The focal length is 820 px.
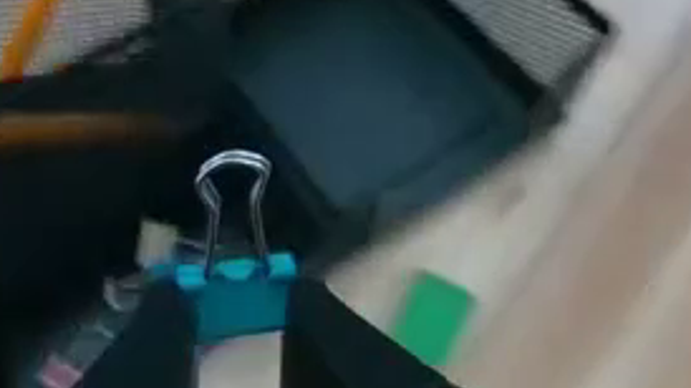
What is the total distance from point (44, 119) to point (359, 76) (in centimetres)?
13.1

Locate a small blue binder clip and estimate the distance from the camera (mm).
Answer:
[240, 280], 101 mm

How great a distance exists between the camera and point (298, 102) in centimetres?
29.1

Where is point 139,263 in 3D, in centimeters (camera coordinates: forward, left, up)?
(25.4, 6.6, -2.2)

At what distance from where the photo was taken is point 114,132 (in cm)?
22.9

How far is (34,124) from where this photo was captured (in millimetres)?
195

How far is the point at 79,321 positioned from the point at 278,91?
107 millimetres

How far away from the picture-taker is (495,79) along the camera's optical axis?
0.306m

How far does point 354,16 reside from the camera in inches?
12.19

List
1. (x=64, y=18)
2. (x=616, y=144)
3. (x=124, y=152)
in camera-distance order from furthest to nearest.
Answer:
(x=616, y=144), (x=124, y=152), (x=64, y=18)

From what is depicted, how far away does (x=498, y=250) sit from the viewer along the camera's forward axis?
0.278 m

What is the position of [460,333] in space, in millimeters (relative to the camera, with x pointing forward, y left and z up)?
(263, -33, -43)

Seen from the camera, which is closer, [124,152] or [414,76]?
[124,152]

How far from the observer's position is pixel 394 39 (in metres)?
0.308

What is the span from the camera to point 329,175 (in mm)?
280

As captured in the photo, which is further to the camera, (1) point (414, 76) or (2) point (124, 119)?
(1) point (414, 76)

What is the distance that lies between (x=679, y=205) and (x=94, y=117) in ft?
0.633

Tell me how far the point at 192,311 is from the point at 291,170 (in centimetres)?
13.8
